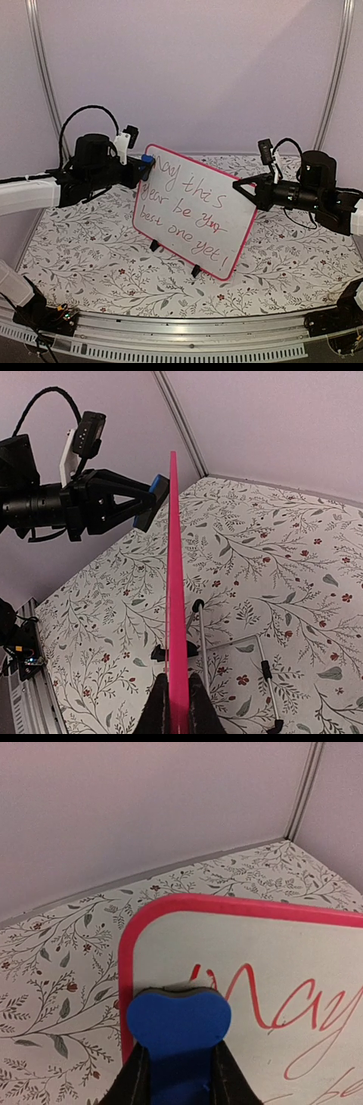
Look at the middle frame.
Prompt: depth from camera for the spot at pixel [295, 474]
a: 59.7 centimetres
b: 104.7 centimetres
Response: a

Prompt: the spot at pixel [322, 620] vs the spot at pixel [243, 479], which is further away
a: the spot at pixel [322, 620]
b: the spot at pixel [243, 479]
Response: b

Prompt: Please report the distance between the lens and the spot at pixel [67, 661].
a: 22.0 centimetres
b: 202.8 centimetres
c: 46.1 centimetres
d: 96.7 centimetres
Response: c

Prompt: Looking at this photo, what's the depth of the spot at pixel [187, 388]?
a: 17.0 centimetres
b: 67.3 centimetres
c: 33.8 centimetres
Response: b

Prompt: Give me the direct distance from the spot at pixel [322, 620] to the spot at pixel [187, 388].
a: 104.1 centimetres
b: 48.8 centimetres
c: 71.3 centimetres
Response: c

